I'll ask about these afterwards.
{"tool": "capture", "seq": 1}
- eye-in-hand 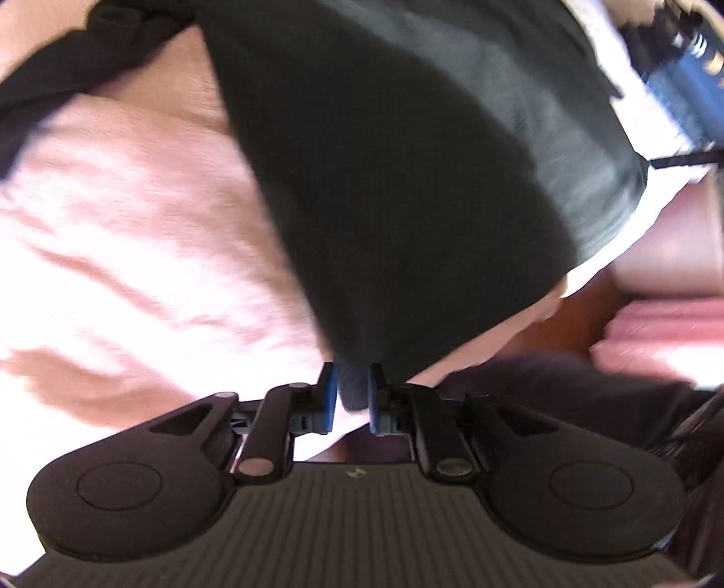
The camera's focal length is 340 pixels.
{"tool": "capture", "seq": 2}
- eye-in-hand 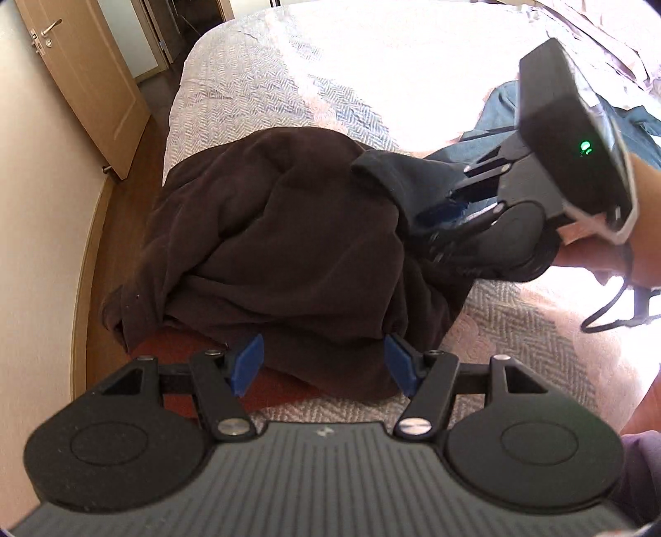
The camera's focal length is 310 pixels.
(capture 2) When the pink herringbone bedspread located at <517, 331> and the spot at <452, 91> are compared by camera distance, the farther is the spot at <452, 91>.
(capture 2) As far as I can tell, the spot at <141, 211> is 56 inches from the camera.
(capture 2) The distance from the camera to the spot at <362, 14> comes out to 32 inches.
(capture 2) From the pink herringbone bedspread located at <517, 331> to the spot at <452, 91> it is 19 inches.
